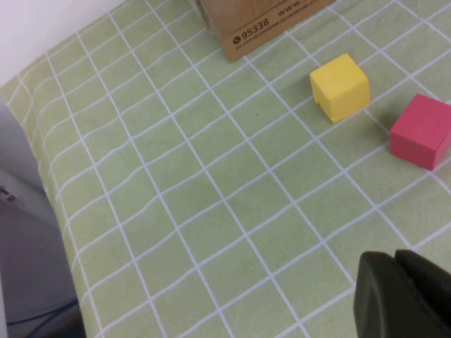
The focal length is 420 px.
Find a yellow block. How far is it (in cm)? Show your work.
Pixel: (340, 86)
Edge pixels: (315, 102), (364, 74)
Size in the image = √((364 - 315)² + (102 - 74)²) = 56 px
Physical size ≈ 4.9 cm
Depth = focal length × physical size / size in the image = 420 × 4.9 / 56 = 36.8 cm
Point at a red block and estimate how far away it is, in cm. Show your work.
Pixel: (421, 131)
Edge pixels: (410, 161), (437, 100)
Size in the image = √((437 - 410)² + (161 - 100)²) = 67 px
Physical size ≈ 4.8 cm
Depth = focal length × physical size / size in the image = 420 × 4.8 / 67 = 30.1 cm
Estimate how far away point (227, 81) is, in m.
0.429
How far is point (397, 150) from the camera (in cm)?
32.8
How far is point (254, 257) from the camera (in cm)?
33.5
